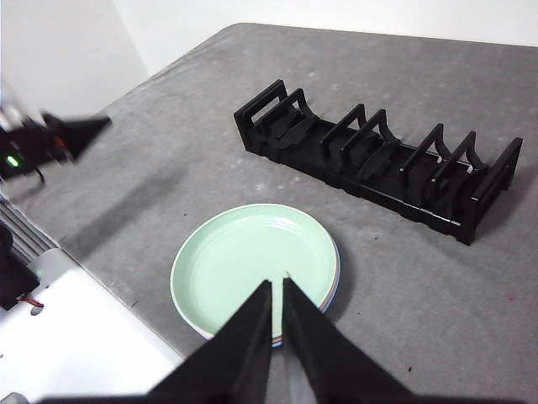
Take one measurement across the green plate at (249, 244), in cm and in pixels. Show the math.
True size ≈ 21.1 cm
Opposite edges: (173, 265), (338, 279)
Size in pixels = √((338 − 173)² + (279 − 265)²) = 166 px
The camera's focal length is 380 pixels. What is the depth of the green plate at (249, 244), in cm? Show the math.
Depth = focal length × true size / size in pixels = 380 × 21.1 / 166 = 48.3 cm
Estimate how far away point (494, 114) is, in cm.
60.1
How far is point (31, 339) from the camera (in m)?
0.504
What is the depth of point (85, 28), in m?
1.456
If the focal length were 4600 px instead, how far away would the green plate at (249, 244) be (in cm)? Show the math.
Depth = focal length × true size / size in pixels = 4600 × 21.1 / 166 = 584.7 cm
